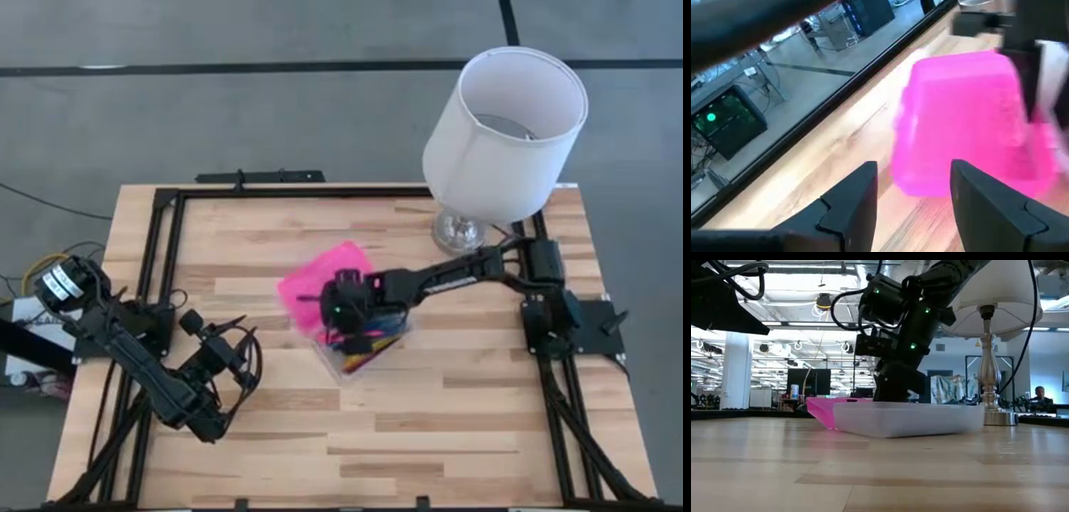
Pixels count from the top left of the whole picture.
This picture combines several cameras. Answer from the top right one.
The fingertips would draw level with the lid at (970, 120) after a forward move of 23 cm.
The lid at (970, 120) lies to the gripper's right.
